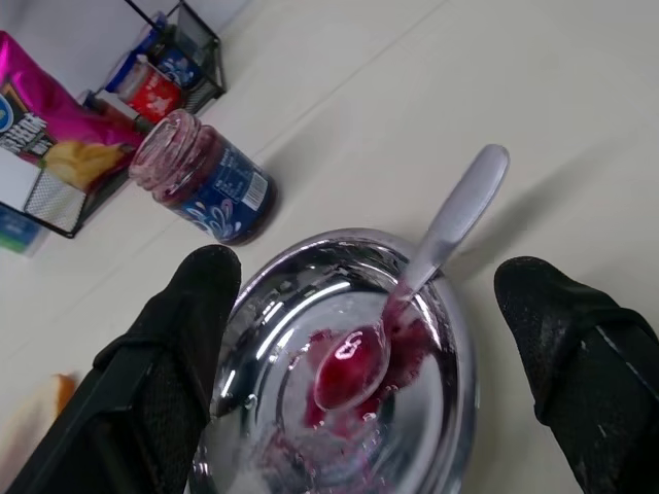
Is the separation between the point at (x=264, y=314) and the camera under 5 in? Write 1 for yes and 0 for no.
0

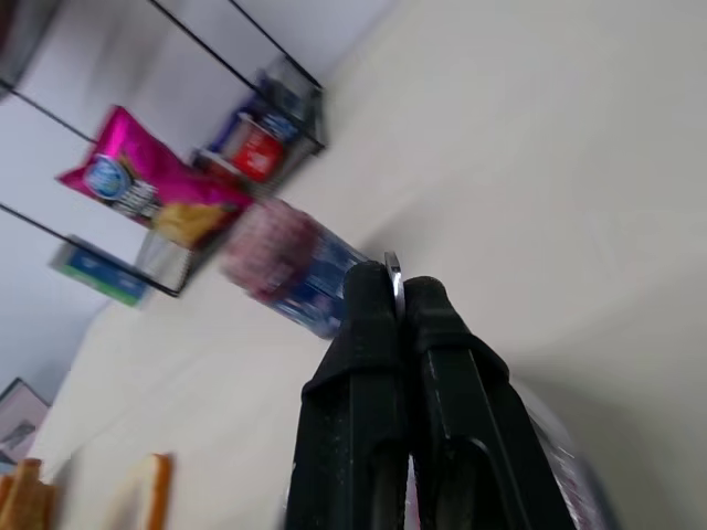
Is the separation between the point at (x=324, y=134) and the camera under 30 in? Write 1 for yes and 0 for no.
1

